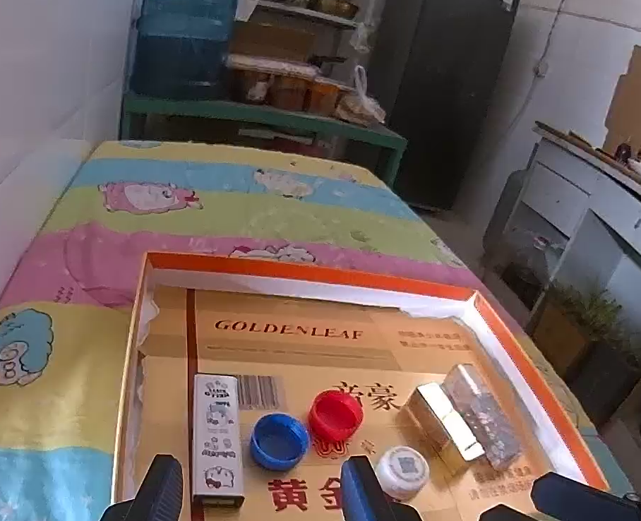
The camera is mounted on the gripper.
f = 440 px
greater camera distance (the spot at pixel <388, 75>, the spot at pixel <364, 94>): spot at pixel <388, 75>
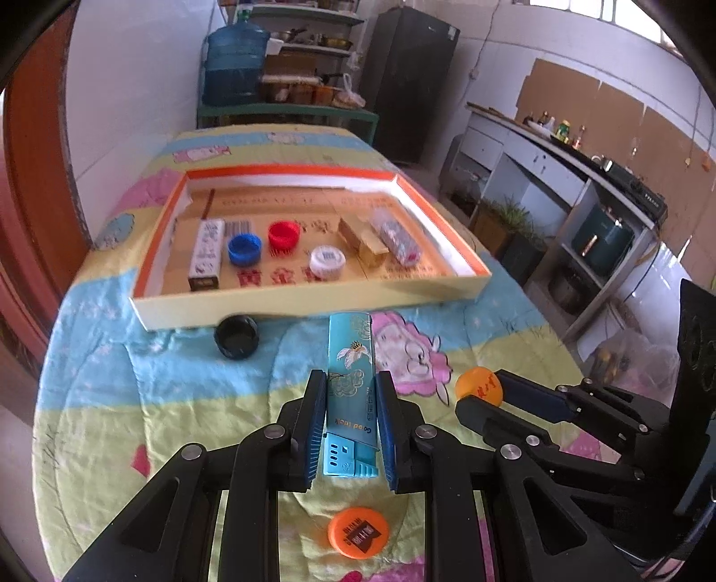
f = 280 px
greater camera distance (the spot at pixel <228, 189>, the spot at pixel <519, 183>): spot at pixel <519, 183>
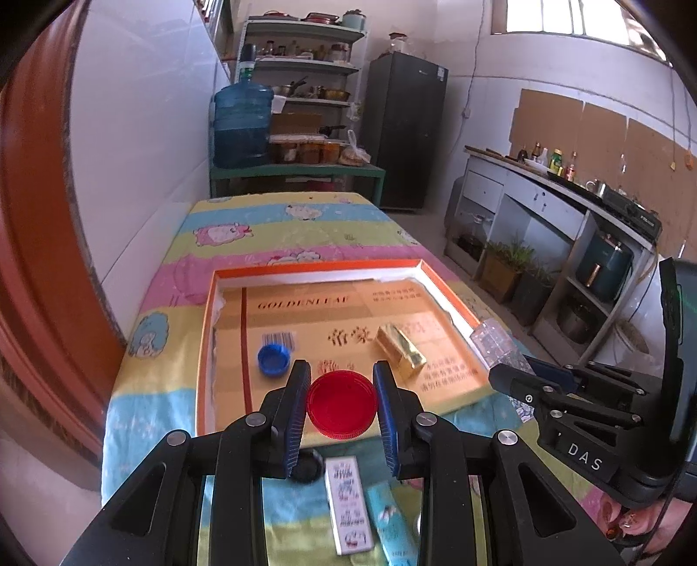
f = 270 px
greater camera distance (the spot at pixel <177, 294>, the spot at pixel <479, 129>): spot at pixel <479, 129>
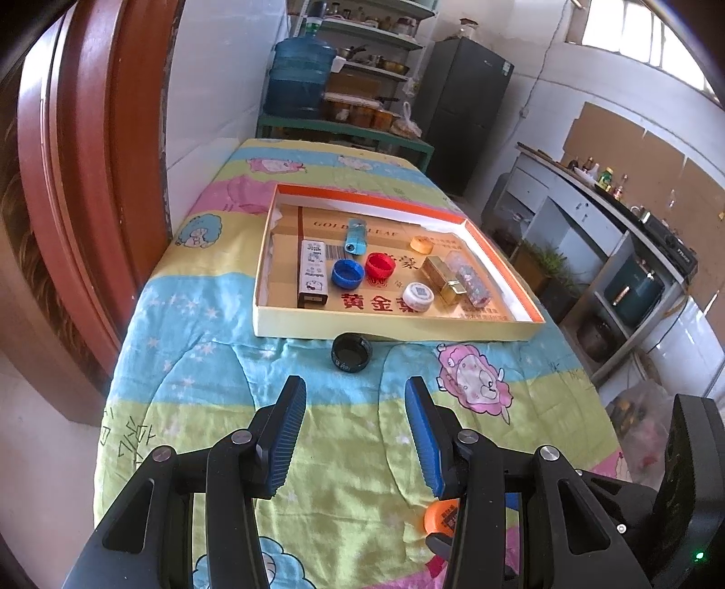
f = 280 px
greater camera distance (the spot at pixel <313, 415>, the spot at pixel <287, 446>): spot at pixel <313, 415>
